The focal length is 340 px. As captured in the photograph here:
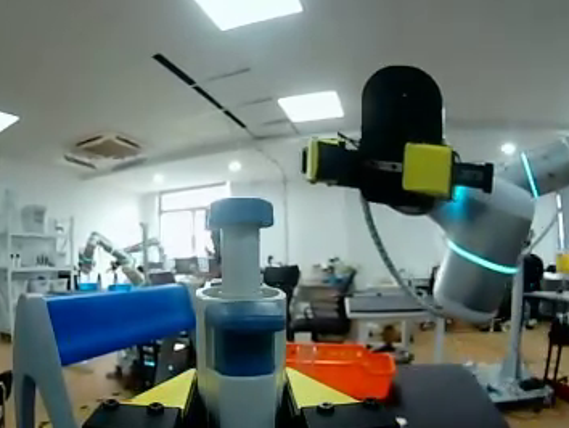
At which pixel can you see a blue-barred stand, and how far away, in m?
[110, 324], 0.322 m

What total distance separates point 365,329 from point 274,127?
278.7 centimetres

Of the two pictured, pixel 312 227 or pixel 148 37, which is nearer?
pixel 148 37

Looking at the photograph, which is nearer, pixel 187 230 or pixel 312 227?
pixel 312 227

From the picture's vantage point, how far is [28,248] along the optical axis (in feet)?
12.257

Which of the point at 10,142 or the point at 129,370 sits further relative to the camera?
the point at 10,142

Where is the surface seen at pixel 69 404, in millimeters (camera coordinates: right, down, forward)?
(-187, 168, 224)

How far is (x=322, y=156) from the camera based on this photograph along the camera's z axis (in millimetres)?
250

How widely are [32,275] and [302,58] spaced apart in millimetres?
4289

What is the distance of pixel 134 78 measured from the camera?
2.608 meters

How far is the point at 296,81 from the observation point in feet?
9.792

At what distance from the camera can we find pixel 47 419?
152.1cm

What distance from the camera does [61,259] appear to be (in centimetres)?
427.7

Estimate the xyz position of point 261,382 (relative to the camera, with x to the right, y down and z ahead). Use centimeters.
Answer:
(-0.6, 4.7, 8.7)

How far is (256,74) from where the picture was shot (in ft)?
9.322

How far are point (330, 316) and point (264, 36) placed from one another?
251.4 cm

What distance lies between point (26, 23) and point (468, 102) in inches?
159.04

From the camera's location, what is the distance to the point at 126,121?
3.420 meters
